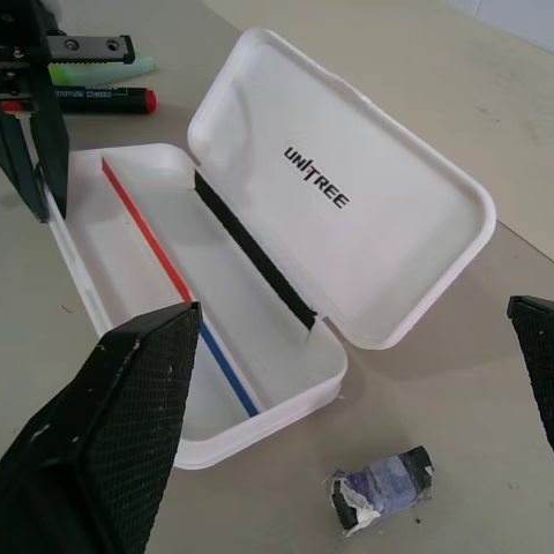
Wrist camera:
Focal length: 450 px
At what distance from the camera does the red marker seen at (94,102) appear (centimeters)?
33.9 cm
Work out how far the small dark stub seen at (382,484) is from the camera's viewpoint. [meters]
0.177 m
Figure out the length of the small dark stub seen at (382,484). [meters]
0.043 m
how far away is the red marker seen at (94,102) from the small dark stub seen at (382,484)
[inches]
13.1 in
